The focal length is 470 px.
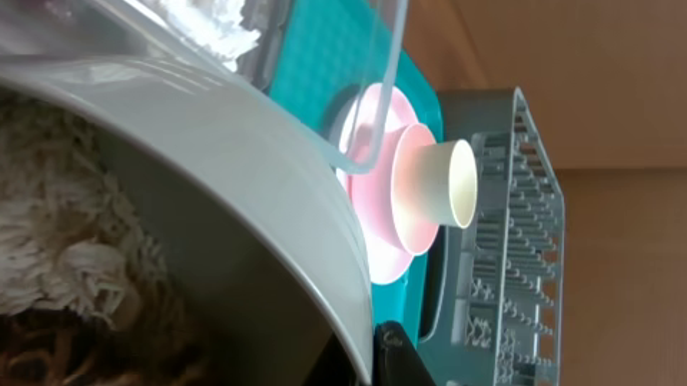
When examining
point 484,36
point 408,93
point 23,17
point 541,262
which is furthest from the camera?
point 541,262

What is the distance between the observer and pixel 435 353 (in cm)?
50.3

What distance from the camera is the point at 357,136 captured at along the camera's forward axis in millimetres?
248

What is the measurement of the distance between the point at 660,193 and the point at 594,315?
315 millimetres

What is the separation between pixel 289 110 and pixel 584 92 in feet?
2.18

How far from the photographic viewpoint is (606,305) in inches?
40.02

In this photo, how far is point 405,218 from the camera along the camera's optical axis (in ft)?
1.30

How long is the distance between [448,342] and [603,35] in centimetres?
50.6

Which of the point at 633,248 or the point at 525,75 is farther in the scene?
the point at 633,248

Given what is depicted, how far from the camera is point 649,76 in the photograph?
72.2 cm

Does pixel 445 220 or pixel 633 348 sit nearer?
pixel 445 220

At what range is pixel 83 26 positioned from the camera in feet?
0.66

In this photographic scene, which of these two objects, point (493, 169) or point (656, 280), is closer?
point (493, 169)

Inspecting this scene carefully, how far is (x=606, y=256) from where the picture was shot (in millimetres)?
1043

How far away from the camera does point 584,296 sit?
1.04 m

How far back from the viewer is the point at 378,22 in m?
0.27

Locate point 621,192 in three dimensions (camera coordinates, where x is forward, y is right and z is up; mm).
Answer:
(1056, 657, 1)

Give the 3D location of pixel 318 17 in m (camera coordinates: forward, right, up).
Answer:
(0.373, -0.020, 0.142)

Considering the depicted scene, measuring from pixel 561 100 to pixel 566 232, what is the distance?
399 mm

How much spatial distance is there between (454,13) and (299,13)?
0.37m

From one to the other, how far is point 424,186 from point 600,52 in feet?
1.66

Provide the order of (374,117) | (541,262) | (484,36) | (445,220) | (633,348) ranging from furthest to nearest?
(633,348) > (541,262) > (484,36) > (445,220) > (374,117)

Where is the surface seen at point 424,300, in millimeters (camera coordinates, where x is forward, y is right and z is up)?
(526, 92, -122)
